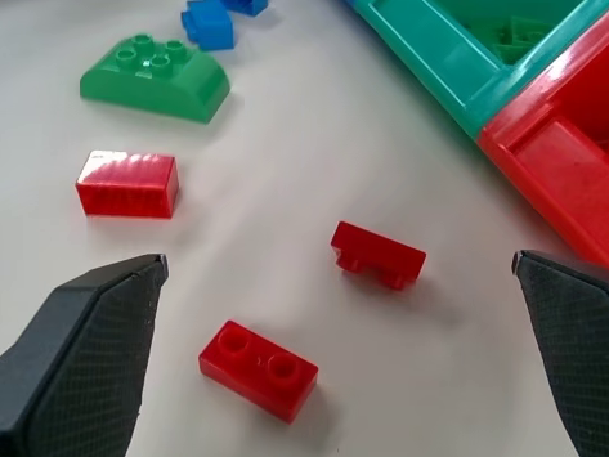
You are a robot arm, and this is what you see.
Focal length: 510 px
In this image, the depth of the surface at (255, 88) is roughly 10 in.
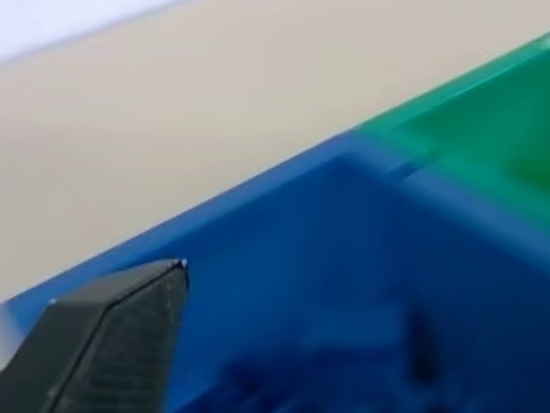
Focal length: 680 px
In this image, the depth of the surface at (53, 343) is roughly 3 in.
